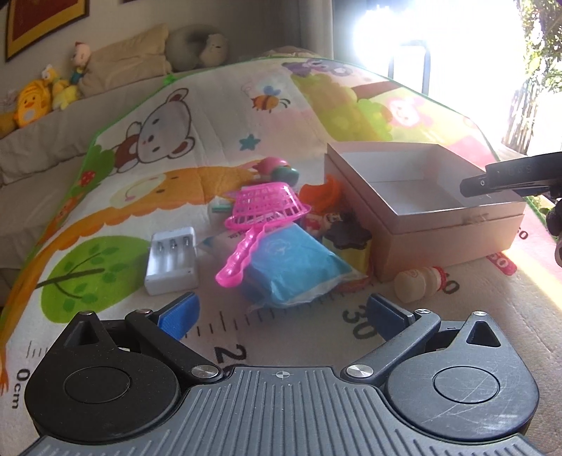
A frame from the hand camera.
Q1. how far away is the orange toy at (321, 193) from the camera in this shot
(in centimetres) Leave out the unit.
A1. 29.1

Q2. What's the camera depth reading for the pale pink box at (453, 218), in centimetres? Leave out the unit.
A2. 19.4

Q3. The blue packet at (295, 267) is how far from the camera, in centimetres? Leave out the unit.
A3. 18.7

Q4. Of the small yogurt bottle at (420, 284) and the cartoon play mat at (197, 116), which sits deeper in the scene?
A4. cartoon play mat

Q5. So how far away from us is the surface at (403, 226) in this picture, in centimetres? Leave out the unit.
A5. 19.0

Q6. What's the distance from my viewpoint to the white battery charger at (172, 260), in centimetres? Leave out the unit.
A6. 23.2

